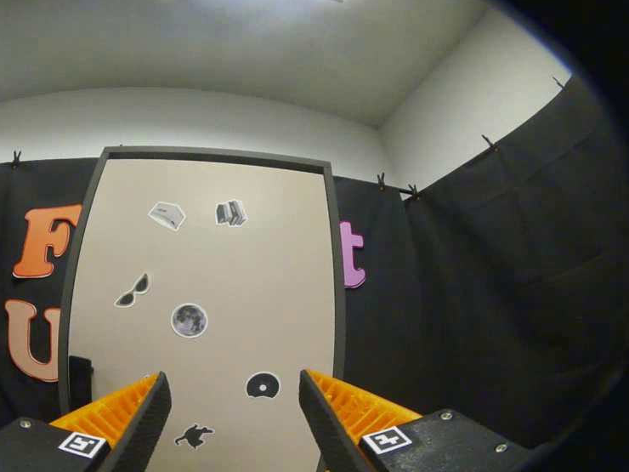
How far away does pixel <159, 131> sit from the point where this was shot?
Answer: About 1275 mm.
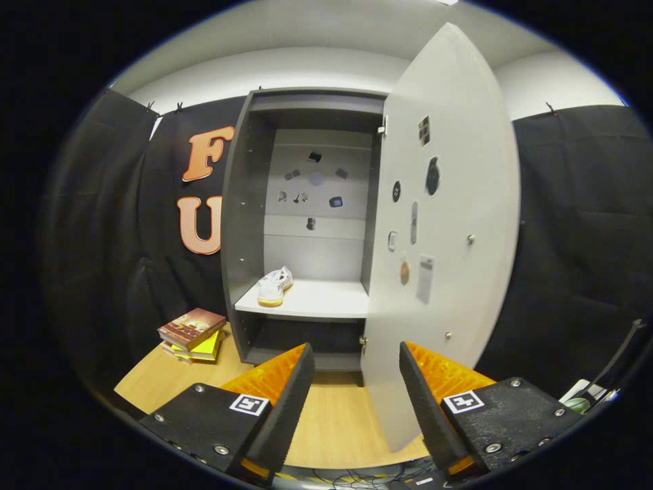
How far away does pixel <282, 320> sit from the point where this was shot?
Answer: About 750 mm.
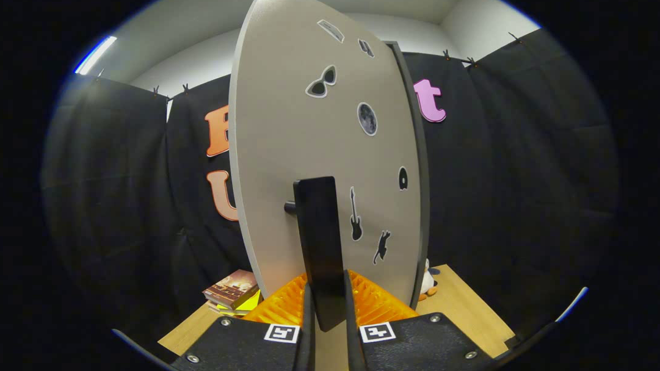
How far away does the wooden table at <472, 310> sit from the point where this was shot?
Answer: About 394 mm.
